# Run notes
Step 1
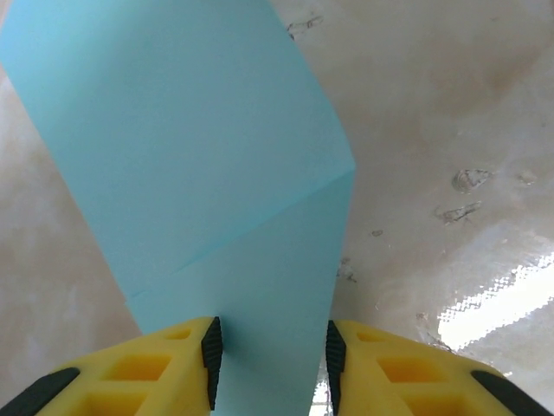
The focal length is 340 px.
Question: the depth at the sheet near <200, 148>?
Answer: approximately 11.6 centimeters

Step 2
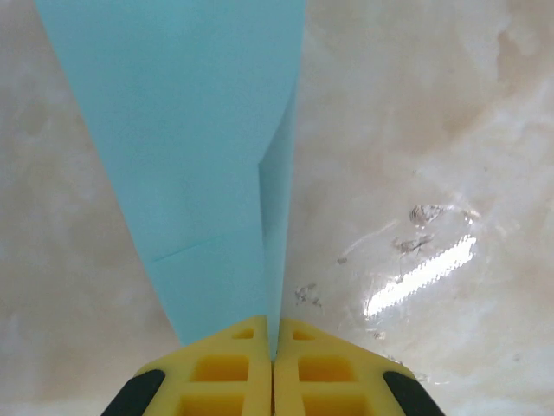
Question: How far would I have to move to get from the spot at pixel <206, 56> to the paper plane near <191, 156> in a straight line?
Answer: approximately 3.2 centimeters

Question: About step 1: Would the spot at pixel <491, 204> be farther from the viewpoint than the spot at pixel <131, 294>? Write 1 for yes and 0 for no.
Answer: 0

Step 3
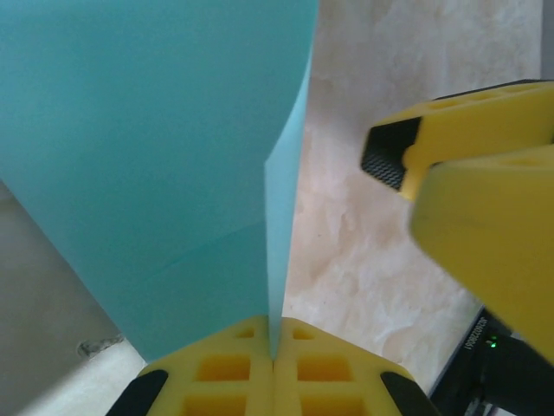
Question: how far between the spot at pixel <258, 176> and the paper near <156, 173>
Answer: approximately 3.3 centimeters

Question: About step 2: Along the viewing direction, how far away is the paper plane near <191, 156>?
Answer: approximately 11.0 centimeters

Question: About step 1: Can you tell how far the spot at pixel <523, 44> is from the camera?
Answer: approximately 9.5 centimeters

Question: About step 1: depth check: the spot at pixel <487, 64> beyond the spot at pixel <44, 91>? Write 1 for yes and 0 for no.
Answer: 0

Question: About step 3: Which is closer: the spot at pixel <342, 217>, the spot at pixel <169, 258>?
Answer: the spot at pixel <169, 258>

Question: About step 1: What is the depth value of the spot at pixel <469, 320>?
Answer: approximately 10.1 centimeters

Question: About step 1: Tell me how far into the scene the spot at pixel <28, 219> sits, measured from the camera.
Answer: approximately 13.9 centimeters

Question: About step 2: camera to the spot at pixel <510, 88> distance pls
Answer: approximately 10.6 centimeters

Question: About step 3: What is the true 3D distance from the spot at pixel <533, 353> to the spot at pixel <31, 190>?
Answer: approximately 36.9 centimeters

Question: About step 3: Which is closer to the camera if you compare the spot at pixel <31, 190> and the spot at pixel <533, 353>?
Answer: the spot at pixel <31, 190>

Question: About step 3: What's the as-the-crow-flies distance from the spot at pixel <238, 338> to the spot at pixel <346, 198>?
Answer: approximately 10.4 centimeters

